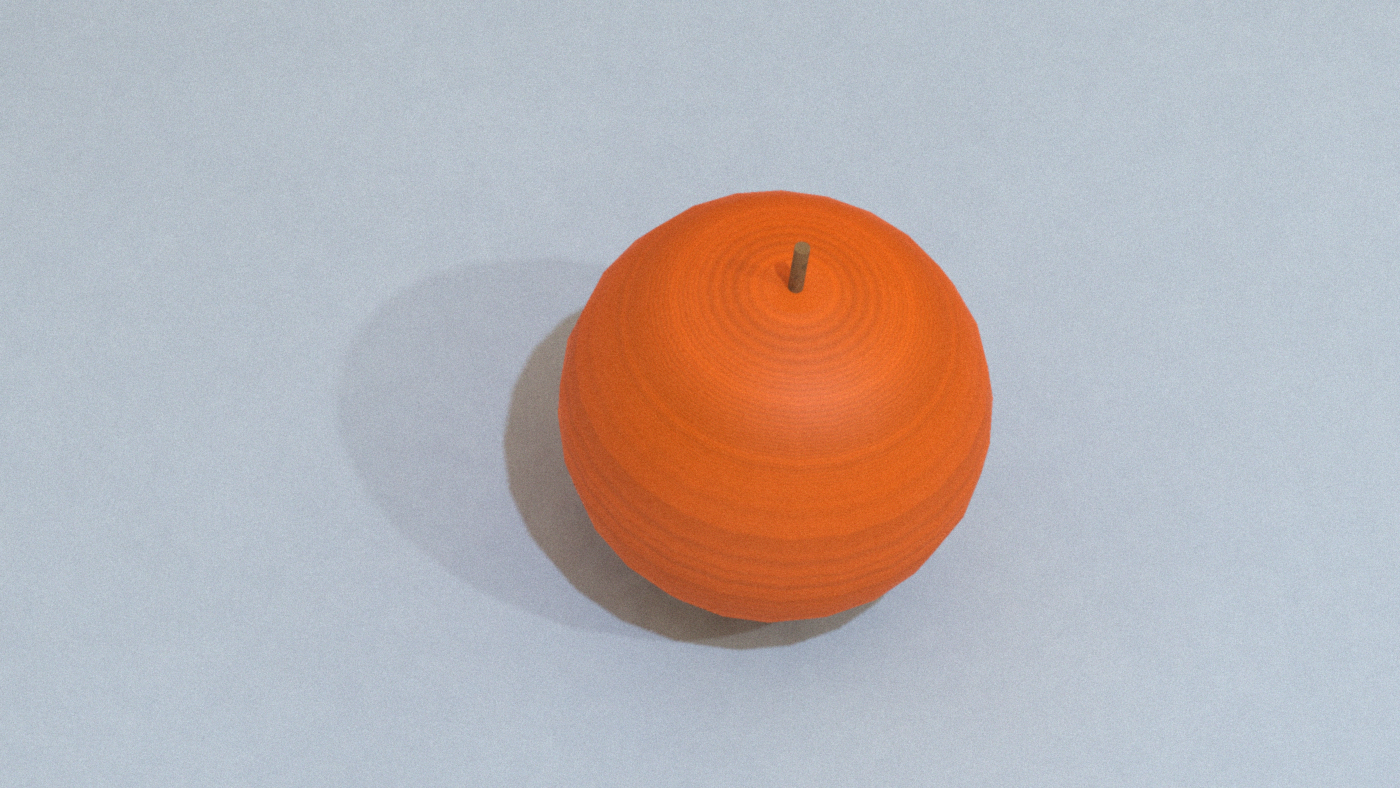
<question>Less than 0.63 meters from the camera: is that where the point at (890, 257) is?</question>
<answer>yep</answer>
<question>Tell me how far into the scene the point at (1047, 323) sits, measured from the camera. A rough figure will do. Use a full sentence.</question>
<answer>The estimated depth of the point at (1047, 323) from the camera is 0.55 meters.</answer>
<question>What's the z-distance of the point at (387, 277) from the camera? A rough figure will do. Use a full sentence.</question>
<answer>In this image, the depth of the point at (387, 277) is roughly 0.55 meters.</answer>
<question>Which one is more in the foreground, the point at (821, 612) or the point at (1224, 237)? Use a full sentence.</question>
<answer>The nearer to the camera, of the point at (821, 612) and the point at (1224, 237), is the point at (821, 612).</answer>
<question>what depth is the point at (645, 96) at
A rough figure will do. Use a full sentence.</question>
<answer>The estimated depth of the point at (645, 96) from the camera is 0.58 meters.</answer>
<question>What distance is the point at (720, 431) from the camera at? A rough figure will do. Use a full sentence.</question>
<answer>From the lens, the point at (720, 431) is about 0.46 meters away.</answer>
